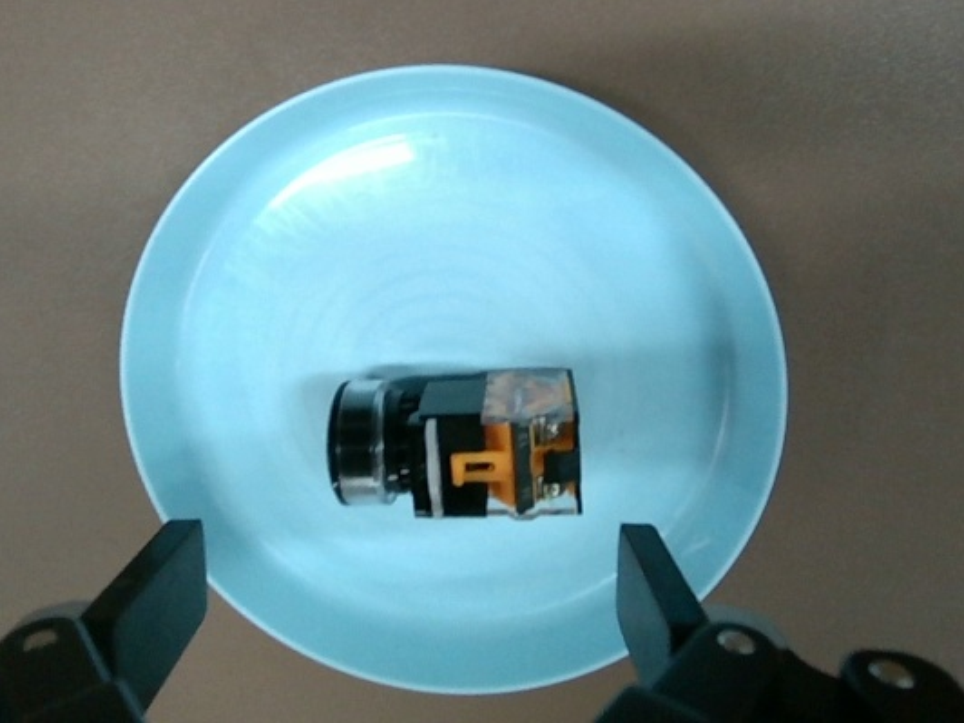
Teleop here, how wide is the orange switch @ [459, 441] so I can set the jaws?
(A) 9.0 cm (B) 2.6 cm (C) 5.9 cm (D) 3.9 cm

(D)

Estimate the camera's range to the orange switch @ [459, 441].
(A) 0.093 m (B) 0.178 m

(B)

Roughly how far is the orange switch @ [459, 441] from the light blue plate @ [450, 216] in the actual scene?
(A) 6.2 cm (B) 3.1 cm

(A)

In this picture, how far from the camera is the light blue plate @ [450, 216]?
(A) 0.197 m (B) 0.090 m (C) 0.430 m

(A)

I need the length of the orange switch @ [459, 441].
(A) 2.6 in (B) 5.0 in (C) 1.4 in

(A)

